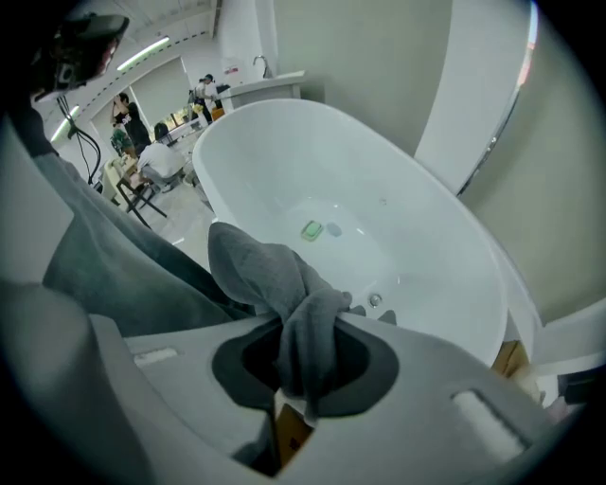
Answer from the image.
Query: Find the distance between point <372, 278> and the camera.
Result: roughly 65.6 centimeters
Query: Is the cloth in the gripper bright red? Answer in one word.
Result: No, grey.
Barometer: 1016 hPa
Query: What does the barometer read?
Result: The barometer reads 1016 hPa.
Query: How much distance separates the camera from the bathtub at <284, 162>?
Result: roughly 74.3 centimeters
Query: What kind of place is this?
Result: It is a bright indoor room with white walls, a bathtub set up in it and people working in the background.
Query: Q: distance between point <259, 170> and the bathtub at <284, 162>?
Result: roughly 14.9 centimeters
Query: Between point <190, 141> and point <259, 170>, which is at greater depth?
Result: point <190, 141>
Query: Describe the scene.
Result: A gripper holds a piece of fabric in front of a white, oval bathtub with a small green item lying inside it. In the background on the left, several people are standing or sitting in a room lit by ceiling lights.
